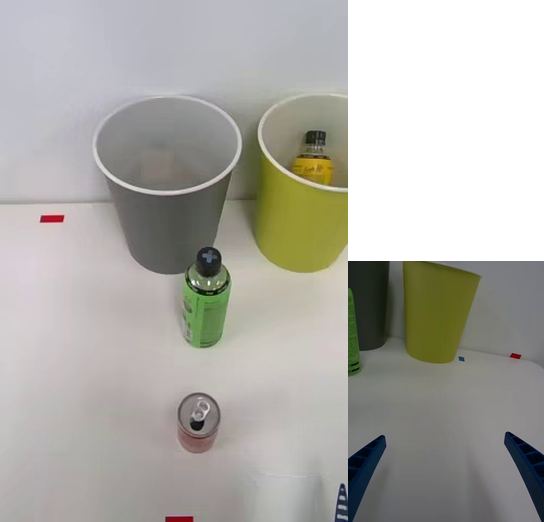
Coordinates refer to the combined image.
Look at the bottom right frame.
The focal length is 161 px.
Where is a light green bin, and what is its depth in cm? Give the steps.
Pixel: (440, 310)
Opposite edges: (416, 359), (443, 264)
Apparent size = √((443 − 416)² + (359 − 264)²) = 99 px
Actual size ≈ 23.2 cm
Depth = focal length × actual size ÷ apparent size = 161 × 23.2 ÷ 99 = 37.7 cm
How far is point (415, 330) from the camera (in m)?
0.422
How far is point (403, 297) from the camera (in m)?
0.508
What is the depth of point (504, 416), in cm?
32.0
